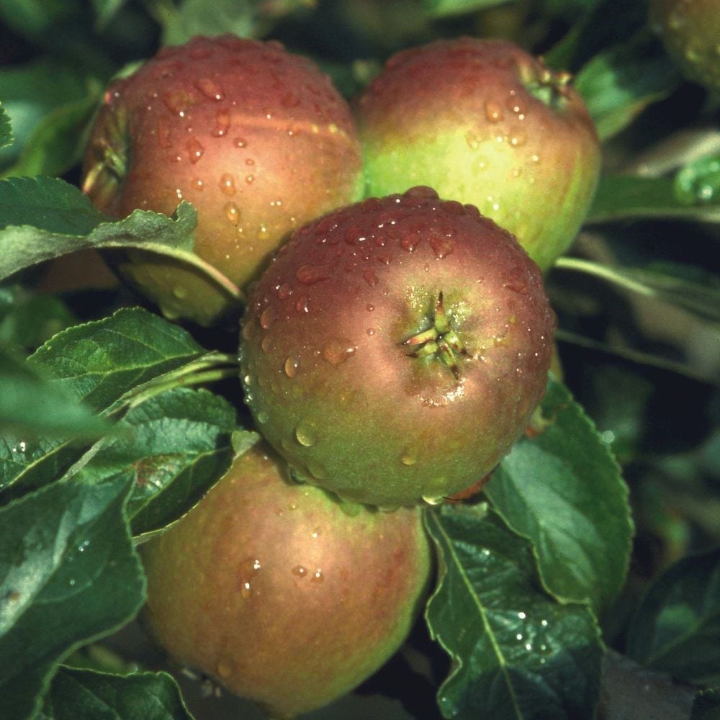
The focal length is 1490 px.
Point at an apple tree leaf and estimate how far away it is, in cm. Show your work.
Position in the image: (568, 502)
Edges: (551, 379), (596, 610)
Size in pixels = sqrt((596 - 551)^2 + (610 - 379)^2) = 235 px
True size: about 6.1 cm
Distance from the camera = focal length * true size / size in pixels = 1490 * 6.1 / 235 = 38.7 cm
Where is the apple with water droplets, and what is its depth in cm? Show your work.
Position in the image: (397, 349)
Edges: (287, 459), (510, 235)
Size in pixels = sqrt((510 - 287)^2 + (459 - 235)^2) = 316 px
True size: about 6.7 cm
Distance from the camera = focal length * true size / size in pixels = 1490 * 6.7 / 316 = 31.6 cm
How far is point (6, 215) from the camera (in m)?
0.309
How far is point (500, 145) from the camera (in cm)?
35.1
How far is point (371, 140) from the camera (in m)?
0.362
